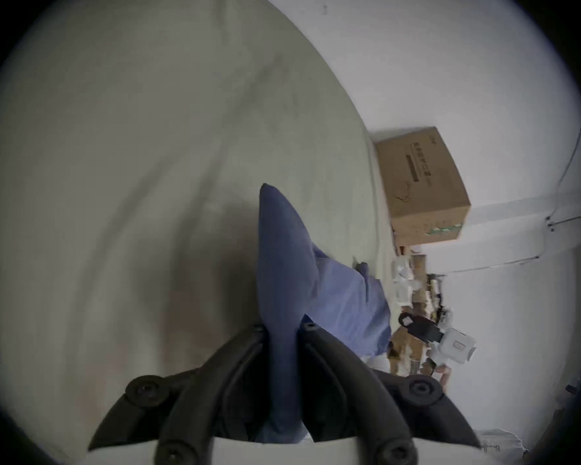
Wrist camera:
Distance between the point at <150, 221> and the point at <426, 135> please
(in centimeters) 140.8
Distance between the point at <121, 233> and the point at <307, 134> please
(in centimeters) 28.9
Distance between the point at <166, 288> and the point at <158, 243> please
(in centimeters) 3.0
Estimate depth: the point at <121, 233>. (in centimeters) 8.3
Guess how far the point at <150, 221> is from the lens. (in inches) 3.9
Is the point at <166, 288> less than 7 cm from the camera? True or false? false
